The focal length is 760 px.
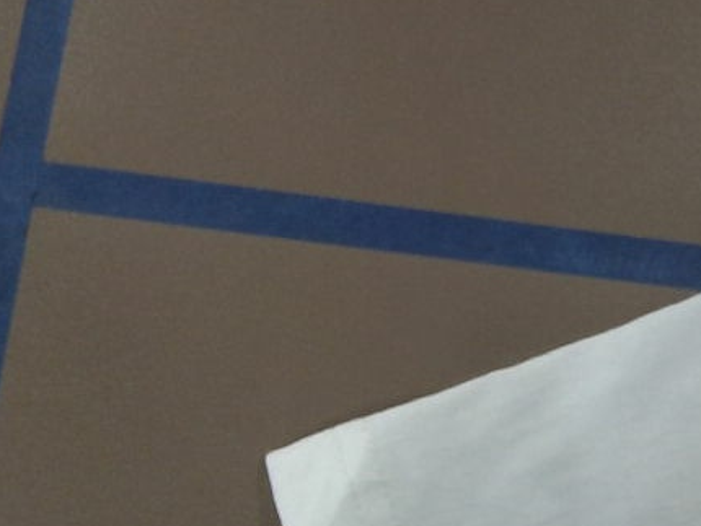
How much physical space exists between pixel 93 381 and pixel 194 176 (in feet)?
0.153

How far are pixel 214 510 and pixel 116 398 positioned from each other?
30 mm

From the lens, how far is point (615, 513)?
0.147 metres

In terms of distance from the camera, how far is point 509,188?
0.160 meters

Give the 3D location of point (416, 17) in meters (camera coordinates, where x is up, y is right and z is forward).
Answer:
(0.054, 0.015, 0.167)

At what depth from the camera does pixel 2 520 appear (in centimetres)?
15.3

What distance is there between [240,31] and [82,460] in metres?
0.095

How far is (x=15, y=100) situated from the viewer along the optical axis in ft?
0.549

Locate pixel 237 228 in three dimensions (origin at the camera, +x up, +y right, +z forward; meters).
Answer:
(0.007, -0.023, 0.161)

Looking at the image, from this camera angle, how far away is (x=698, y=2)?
165mm

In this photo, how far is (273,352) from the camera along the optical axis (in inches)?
6.15

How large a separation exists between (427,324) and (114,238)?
0.220 ft

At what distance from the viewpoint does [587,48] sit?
0.164m

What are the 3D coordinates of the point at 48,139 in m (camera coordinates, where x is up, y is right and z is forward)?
(0.026, -0.063, 0.166)

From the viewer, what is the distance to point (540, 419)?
0.496 feet

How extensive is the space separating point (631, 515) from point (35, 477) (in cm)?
11.9

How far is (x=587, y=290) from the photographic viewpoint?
156mm
